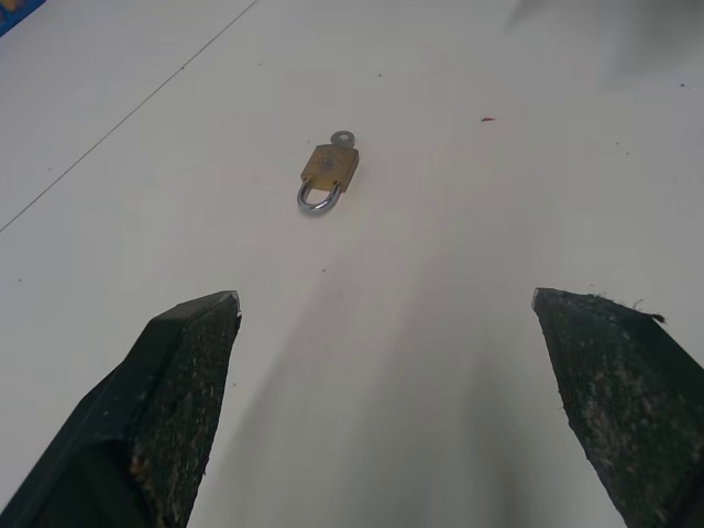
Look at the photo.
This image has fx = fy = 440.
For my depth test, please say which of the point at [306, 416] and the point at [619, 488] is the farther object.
point at [306, 416]
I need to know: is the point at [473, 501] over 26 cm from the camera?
No
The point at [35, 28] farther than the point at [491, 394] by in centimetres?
23.8
